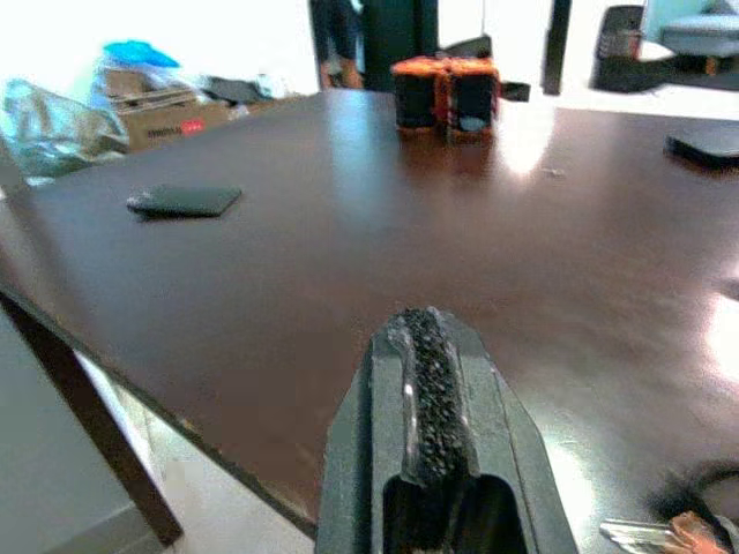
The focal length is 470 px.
From where the camera is, is the spot at pixel (290,388) the more distant one compared to the keys located at (680,536)? True or false?
true
Which one is more distant from the lens: the spot at pixel (161,216) or the spot at pixel (558,346)?
the spot at pixel (161,216)
For this image, determine the depth of the spot at pixel (483,498). Use inches.
2.7 in
